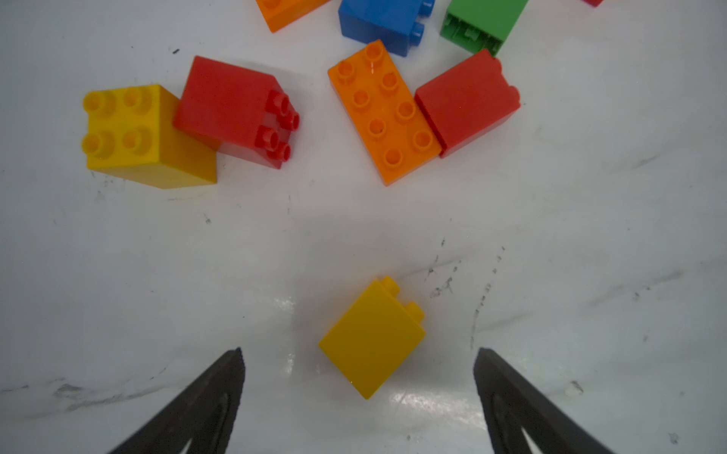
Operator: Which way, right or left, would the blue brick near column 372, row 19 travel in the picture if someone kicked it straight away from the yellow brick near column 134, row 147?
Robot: Right.
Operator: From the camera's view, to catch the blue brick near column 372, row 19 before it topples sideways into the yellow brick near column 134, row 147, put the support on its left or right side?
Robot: Left.
